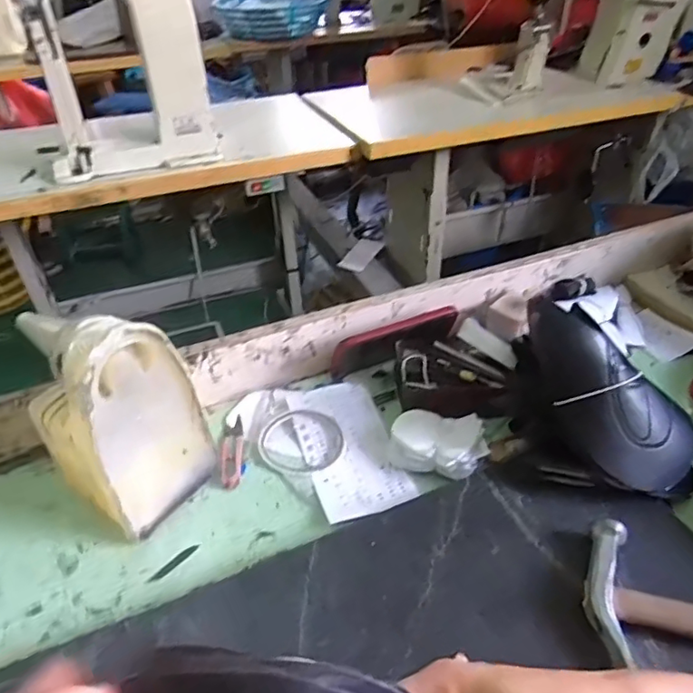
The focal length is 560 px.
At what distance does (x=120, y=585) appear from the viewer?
0.487m

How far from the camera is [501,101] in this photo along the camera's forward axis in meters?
1.544

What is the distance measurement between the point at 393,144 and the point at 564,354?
3.132ft

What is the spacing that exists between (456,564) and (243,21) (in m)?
2.426

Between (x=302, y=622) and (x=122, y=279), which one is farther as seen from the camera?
(x=122, y=279)

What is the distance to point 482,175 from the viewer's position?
1937 mm

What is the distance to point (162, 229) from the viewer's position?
2558 mm

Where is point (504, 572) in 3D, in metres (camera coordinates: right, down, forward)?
(0.131, 0.187, 0.462)

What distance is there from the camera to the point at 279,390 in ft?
2.185

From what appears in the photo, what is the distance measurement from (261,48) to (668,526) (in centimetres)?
247.7

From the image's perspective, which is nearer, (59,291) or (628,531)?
(628,531)

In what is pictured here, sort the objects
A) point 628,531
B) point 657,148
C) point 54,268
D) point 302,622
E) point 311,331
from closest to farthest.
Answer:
point 302,622 → point 628,531 → point 311,331 → point 657,148 → point 54,268

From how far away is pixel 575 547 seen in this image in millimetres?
478

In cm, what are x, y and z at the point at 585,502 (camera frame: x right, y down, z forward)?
(21.7, 14.2, 50.9)

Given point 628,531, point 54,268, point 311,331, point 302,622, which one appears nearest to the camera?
point 302,622

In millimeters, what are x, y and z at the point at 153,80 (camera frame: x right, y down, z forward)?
(-410, -567, 1190)

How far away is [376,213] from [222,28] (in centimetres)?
102.8

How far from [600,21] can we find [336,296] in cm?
111.9

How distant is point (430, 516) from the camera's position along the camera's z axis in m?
0.508

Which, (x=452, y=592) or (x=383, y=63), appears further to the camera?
(x=383, y=63)

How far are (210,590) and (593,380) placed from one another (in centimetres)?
37.6

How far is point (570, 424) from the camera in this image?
51.1cm

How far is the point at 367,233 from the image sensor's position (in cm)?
260.2
